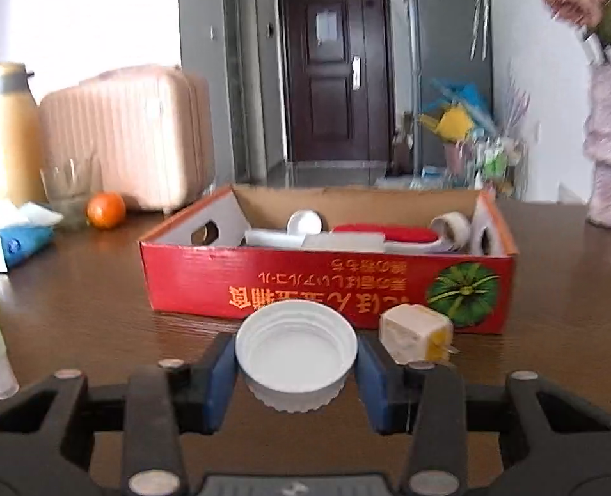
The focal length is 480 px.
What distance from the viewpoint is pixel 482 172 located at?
2.053 metres

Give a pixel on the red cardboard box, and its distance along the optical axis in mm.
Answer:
(326, 281), 384 mm

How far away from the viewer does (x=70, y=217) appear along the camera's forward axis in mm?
709

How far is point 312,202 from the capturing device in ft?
1.970

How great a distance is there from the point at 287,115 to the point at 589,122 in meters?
4.641

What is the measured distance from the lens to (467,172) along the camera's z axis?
7.626 feet

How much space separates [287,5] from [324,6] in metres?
0.404

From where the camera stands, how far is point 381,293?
377mm

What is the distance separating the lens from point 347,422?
0.286 metres

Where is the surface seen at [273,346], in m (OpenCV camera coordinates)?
(-0.009, 0.027, 0.129)

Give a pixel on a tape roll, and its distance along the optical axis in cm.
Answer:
(452,225), 52.6 cm

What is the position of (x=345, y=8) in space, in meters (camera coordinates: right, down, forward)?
(0.422, -2.490, 4.503)

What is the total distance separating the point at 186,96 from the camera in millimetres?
717

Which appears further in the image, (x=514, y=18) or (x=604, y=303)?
(x=514, y=18)

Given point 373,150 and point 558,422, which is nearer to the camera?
point 558,422

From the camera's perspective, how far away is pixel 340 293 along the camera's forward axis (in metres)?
0.386

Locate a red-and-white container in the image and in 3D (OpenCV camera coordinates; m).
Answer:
(372,234), at (0.069, -0.014, 0.488)

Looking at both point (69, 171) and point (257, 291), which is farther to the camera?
point (69, 171)

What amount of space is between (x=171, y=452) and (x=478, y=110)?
2660 millimetres

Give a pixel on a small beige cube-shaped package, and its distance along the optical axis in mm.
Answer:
(417, 333), 311 mm

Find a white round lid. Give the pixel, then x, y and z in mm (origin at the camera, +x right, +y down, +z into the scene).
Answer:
(295,355), at (-3, 29, 127)

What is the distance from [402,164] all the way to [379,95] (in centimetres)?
89.1
